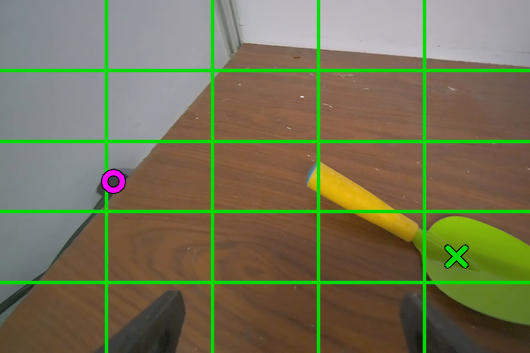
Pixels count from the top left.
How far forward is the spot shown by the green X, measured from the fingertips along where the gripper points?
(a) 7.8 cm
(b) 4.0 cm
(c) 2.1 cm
a
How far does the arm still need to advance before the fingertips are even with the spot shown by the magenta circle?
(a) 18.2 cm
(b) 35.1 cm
a
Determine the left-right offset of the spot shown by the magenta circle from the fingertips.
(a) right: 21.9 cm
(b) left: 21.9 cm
b
